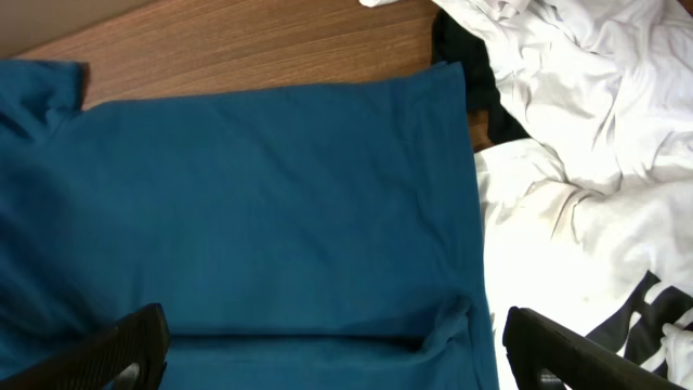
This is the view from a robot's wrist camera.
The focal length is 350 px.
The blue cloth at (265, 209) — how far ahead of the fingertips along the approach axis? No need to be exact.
Approximately 25cm
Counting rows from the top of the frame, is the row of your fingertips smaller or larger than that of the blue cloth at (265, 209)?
Larger
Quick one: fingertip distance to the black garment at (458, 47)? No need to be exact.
Approximately 31cm
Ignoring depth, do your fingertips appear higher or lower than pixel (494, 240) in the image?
Lower
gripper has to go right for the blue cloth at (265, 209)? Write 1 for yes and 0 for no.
0
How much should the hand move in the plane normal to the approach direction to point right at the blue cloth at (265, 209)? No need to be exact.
8cm left and 9cm down
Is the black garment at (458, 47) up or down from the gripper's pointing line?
Up
